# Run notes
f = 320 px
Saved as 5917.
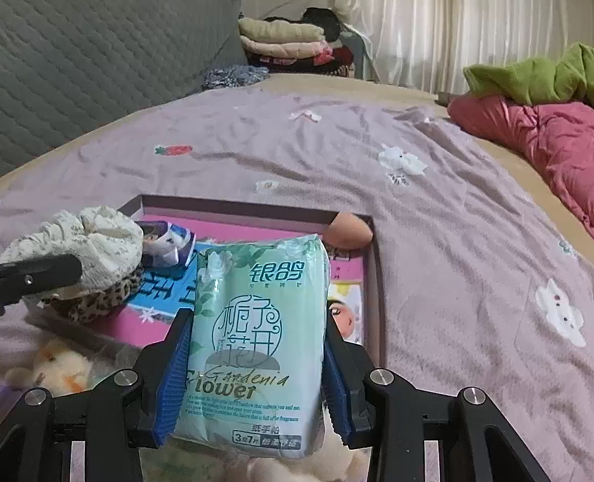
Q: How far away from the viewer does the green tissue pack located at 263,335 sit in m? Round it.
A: Approximately 0.10 metres.
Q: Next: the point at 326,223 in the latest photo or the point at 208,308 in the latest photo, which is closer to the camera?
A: The point at 208,308 in the latest photo.
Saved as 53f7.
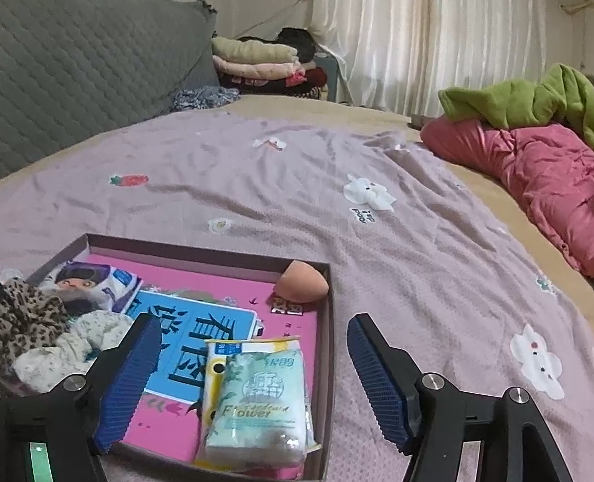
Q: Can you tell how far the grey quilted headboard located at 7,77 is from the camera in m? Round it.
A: Approximately 0.44 metres.
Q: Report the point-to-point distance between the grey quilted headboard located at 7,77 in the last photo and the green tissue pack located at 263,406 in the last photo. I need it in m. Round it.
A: Approximately 0.86 metres.
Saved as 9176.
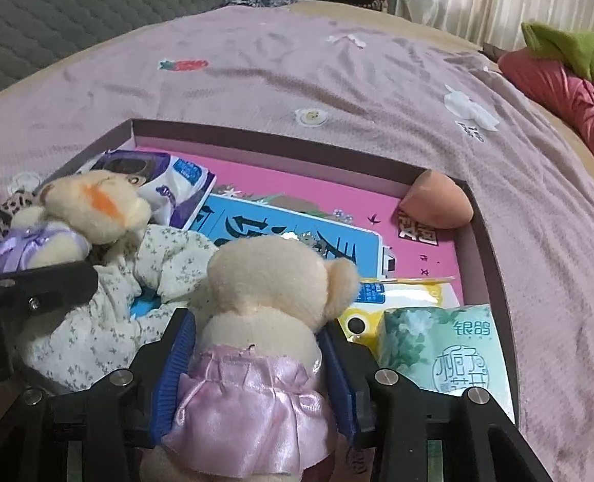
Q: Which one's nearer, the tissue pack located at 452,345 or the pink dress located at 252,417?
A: The pink dress.
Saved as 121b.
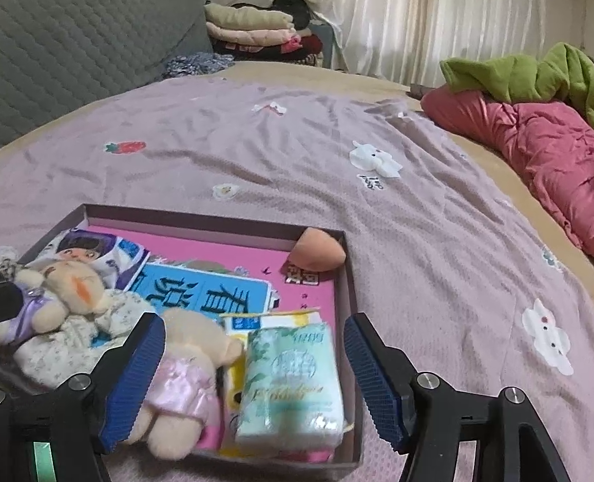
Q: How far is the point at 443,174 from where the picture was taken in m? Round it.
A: Approximately 0.50 metres.
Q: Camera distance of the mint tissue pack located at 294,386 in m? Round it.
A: Approximately 0.15 metres.
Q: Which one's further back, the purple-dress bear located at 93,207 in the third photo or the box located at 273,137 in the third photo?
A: The box.
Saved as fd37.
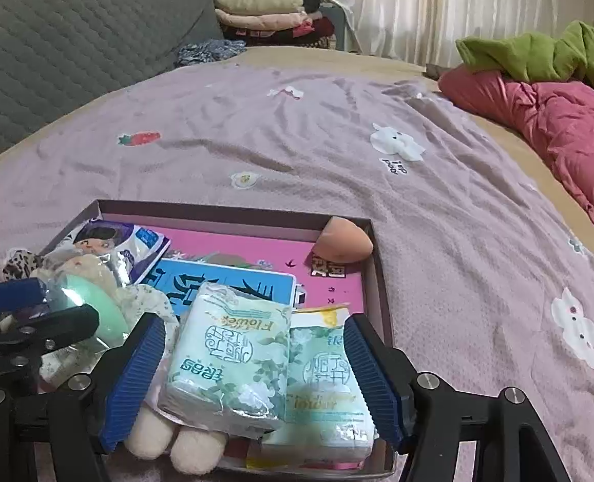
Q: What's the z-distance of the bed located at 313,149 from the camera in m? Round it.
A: Approximately 0.45 metres.
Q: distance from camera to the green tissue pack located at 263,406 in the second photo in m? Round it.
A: Approximately 0.16 metres.
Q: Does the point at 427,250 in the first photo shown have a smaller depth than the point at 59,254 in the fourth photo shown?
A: Nope.
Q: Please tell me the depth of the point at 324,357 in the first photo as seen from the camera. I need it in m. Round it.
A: Approximately 0.09 metres.
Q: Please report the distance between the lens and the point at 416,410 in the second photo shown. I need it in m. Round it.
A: Approximately 0.07 metres.
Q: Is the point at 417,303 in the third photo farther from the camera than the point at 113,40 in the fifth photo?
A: Nope.
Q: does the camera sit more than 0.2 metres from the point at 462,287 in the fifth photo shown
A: Yep.
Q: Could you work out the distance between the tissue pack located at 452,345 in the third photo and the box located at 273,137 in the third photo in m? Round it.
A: Approximately 0.20 metres.
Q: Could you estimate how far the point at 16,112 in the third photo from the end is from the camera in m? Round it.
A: Approximately 0.28 metres.
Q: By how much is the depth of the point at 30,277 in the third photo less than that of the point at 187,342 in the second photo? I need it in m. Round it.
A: 0.17 metres.
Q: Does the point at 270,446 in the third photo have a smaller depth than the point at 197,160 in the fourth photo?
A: Yep.
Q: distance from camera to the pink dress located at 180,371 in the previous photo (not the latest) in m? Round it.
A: Approximately 0.15 metres.
